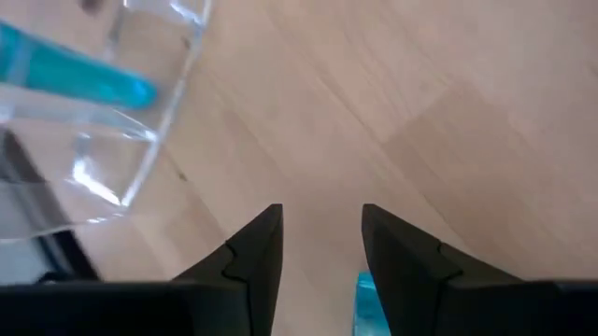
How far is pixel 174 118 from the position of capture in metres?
0.17

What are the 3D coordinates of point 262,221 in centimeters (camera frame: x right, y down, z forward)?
(-1.0, 1.6, 8.7)

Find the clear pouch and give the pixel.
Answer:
(140, 121)

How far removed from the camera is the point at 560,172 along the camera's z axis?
12.2 centimetres

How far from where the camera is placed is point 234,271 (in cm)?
6.0

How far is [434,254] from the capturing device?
6.9 cm

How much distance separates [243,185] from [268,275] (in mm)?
91

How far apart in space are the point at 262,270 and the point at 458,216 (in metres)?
0.10

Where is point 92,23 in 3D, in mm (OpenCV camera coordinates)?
(-130, -90, 189)

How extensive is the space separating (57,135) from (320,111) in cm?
17.8

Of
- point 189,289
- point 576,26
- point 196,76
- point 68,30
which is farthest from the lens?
point 68,30

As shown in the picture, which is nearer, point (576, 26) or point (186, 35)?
point (576, 26)

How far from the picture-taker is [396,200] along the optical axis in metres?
0.14

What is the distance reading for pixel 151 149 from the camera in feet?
0.59

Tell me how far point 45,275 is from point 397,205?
23.1 cm

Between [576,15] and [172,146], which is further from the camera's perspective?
[172,146]

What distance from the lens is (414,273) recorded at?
0.07 meters

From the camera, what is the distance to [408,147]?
13.9cm
